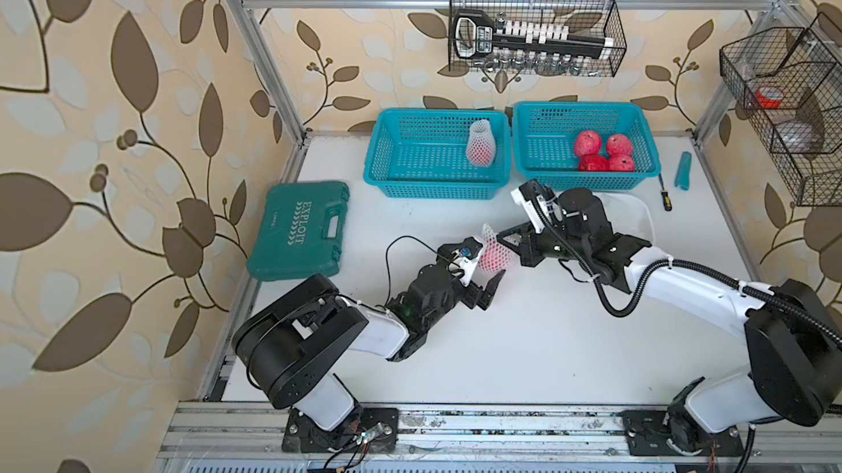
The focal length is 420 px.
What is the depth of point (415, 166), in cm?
116.1
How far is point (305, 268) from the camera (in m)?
0.92
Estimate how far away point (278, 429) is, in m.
0.76
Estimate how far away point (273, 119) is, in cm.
114.9
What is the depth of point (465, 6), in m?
0.93
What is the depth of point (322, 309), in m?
0.53
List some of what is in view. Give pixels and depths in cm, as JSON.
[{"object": "green plastic tool case", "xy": [300, 235], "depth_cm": 96.3}, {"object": "red tape roll", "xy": [770, 97], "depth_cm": 82.4}, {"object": "black handled screwdriver", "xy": [668, 205], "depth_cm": 105.9}, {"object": "back black wire basket", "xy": [515, 26], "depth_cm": 82.6}, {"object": "row of glass vials", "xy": [503, 61], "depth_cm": 90.2}, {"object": "side black wire basket", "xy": [838, 134], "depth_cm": 74.8}]
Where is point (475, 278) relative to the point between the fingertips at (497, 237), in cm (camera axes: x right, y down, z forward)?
-4.3, 6.9, -4.7
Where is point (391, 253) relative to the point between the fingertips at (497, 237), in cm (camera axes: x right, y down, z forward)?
-19.3, 1.9, -7.2
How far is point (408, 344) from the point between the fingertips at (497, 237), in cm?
26.0
